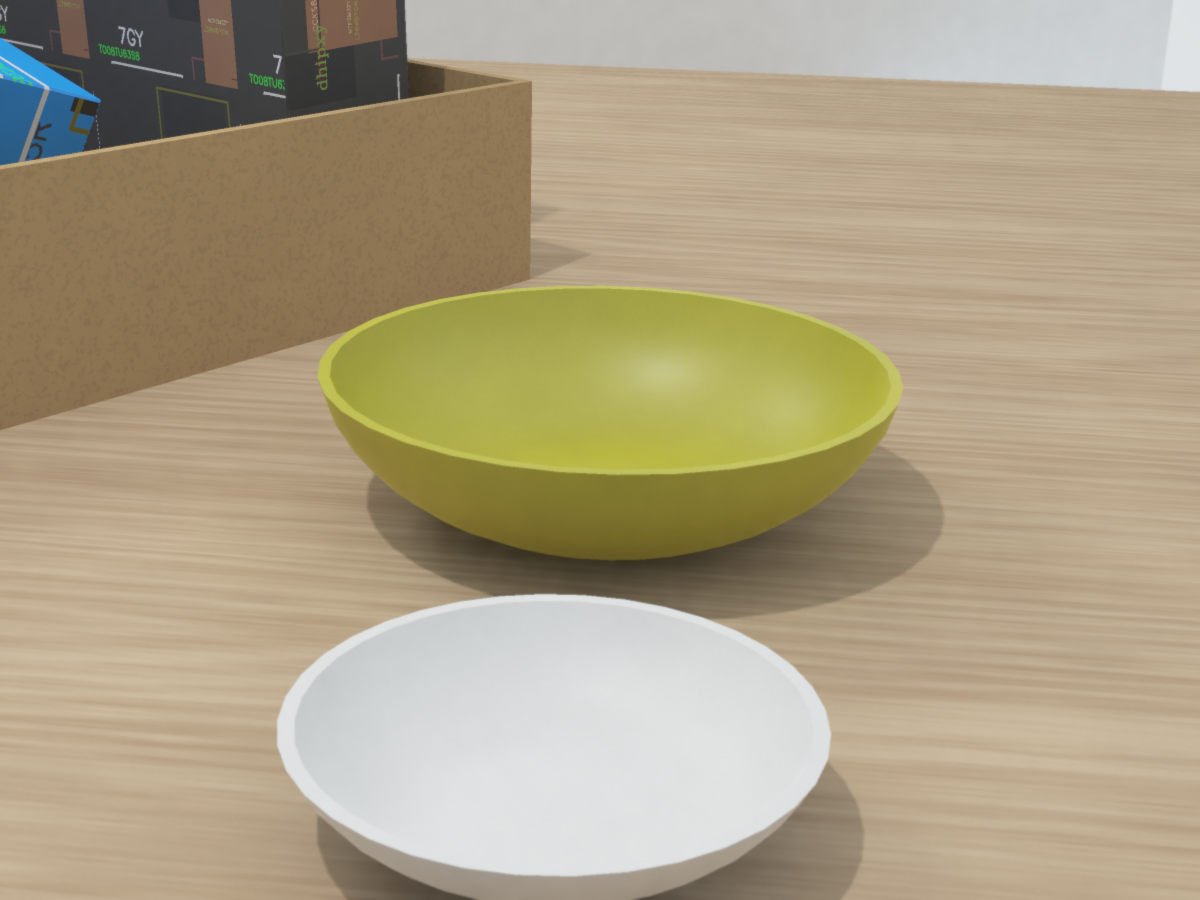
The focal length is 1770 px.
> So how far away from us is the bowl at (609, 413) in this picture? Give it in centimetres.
approx. 51.1 centimeters
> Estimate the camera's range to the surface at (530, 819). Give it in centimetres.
approx. 32.2 centimeters
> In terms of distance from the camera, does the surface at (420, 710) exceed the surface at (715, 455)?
no
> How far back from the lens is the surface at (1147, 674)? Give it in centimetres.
approx. 38.9 centimeters
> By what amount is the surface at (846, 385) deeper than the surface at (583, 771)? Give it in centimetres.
approx. 14.0 centimeters
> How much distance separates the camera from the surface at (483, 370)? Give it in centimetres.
approx. 50.9 centimeters
